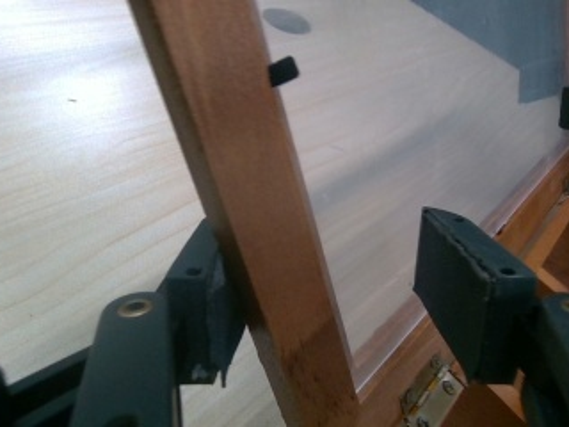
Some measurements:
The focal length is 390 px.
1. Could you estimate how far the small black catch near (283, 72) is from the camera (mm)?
63 mm
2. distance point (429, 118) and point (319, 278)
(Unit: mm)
80 mm
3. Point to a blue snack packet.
no blue snack packet in view
